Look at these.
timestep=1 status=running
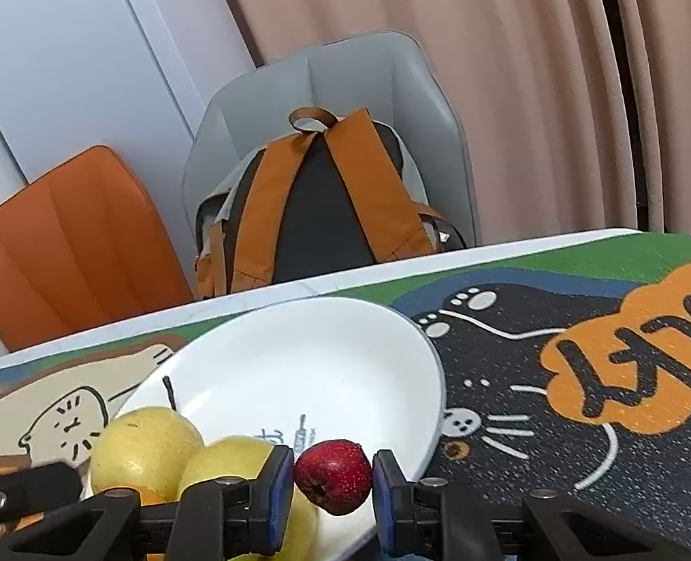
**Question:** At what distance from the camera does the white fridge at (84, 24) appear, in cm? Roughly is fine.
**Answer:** 87 centimeters

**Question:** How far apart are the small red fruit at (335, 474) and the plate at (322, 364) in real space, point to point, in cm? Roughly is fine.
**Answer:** 18 centimeters

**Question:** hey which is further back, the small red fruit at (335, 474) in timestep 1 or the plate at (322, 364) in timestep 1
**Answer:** the plate

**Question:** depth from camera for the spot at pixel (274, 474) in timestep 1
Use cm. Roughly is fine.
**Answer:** 11 centimeters

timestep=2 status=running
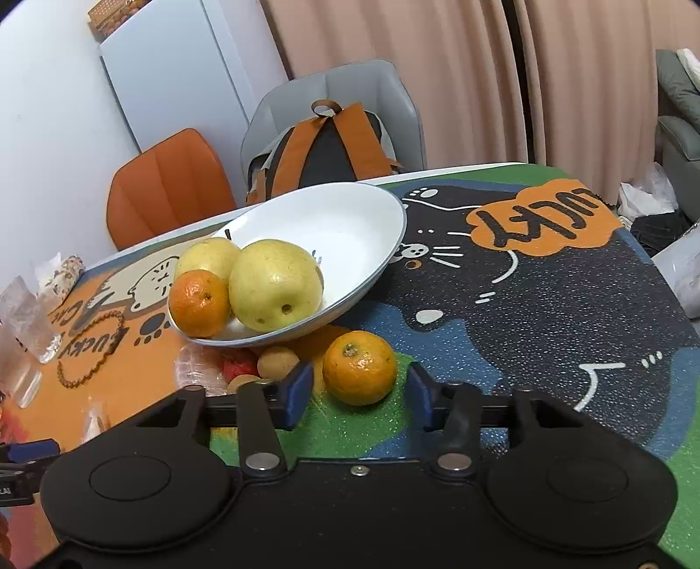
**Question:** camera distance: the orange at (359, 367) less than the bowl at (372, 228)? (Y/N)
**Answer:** Y

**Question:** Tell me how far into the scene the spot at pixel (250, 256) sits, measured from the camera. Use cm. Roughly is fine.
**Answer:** 18 centimeters

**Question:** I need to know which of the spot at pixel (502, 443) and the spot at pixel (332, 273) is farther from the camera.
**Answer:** the spot at pixel (332, 273)

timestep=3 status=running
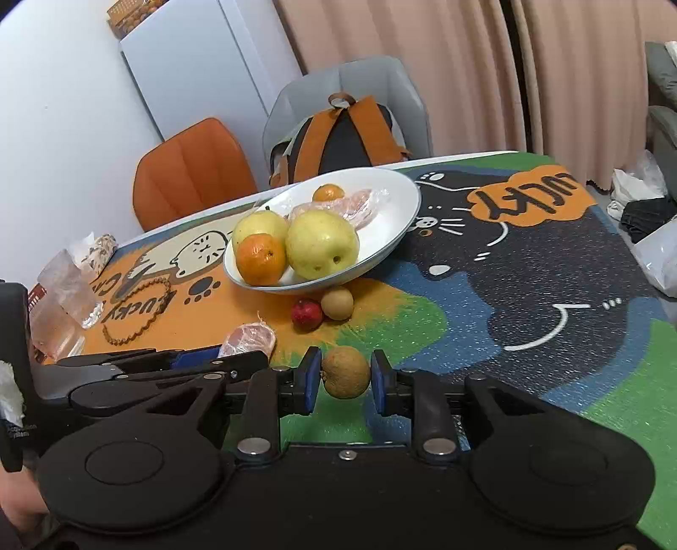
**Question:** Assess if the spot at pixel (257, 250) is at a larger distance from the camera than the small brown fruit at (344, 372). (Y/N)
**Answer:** Y

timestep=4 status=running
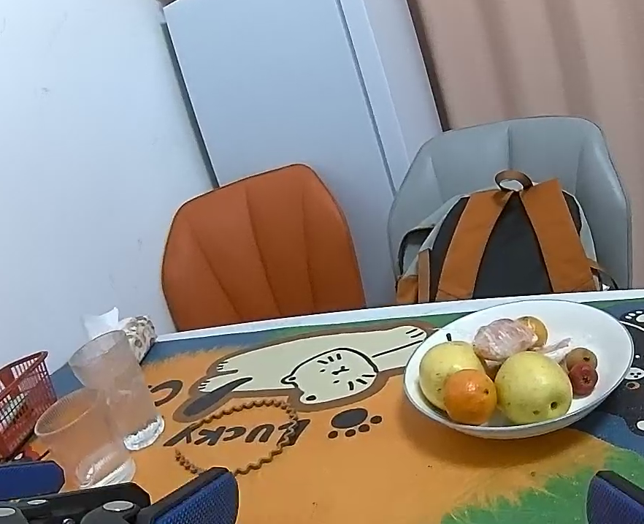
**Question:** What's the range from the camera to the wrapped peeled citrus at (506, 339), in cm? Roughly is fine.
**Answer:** 43 centimeters

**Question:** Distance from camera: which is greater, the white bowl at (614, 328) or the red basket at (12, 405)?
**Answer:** the red basket

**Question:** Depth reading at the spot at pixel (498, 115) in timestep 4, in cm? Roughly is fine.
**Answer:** 156 centimeters

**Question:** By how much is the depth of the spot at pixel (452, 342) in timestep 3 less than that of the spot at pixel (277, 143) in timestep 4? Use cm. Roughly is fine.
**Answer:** 116 centimeters

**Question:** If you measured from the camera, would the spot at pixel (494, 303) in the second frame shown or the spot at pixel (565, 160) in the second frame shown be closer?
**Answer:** the spot at pixel (494, 303) in the second frame shown

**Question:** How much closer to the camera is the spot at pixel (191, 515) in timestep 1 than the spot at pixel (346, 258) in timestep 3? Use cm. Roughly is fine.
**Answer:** 16 centimeters

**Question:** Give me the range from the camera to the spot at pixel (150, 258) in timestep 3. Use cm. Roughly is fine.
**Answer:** 49 centimeters

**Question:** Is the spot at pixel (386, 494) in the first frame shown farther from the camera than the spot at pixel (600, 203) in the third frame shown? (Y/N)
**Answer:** N

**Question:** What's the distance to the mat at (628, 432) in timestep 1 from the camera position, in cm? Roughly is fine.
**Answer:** 21 centimeters

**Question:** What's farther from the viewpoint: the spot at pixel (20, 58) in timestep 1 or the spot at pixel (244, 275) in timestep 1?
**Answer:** the spot at pixel (20, 58) in timestep 1

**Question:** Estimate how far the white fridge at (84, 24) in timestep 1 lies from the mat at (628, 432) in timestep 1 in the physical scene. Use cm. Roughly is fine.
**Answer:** 113 centimeters

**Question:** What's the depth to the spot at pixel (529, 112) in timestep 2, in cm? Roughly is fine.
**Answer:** 115 centimeters

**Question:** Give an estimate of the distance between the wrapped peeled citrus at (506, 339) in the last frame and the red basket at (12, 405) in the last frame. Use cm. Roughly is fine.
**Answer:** 70 centimeters

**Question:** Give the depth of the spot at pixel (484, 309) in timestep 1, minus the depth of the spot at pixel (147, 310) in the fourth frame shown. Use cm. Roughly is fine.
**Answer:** -92 centimeters

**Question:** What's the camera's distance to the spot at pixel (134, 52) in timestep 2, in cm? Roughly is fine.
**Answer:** 70 centimeters

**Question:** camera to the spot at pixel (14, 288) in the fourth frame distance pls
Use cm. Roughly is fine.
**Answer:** 94 centimeters

